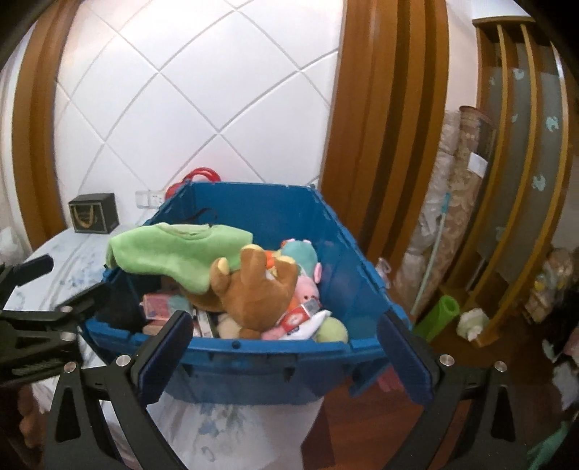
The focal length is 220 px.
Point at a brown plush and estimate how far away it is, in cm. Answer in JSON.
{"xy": [256, 300], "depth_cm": 25.1}
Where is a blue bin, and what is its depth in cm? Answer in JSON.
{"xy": [218, 371], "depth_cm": 22.5}
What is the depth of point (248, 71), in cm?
66.3
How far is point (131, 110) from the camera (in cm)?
66.1
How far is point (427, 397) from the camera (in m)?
0.052
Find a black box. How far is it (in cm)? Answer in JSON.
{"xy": [97, 221], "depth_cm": 78.0}
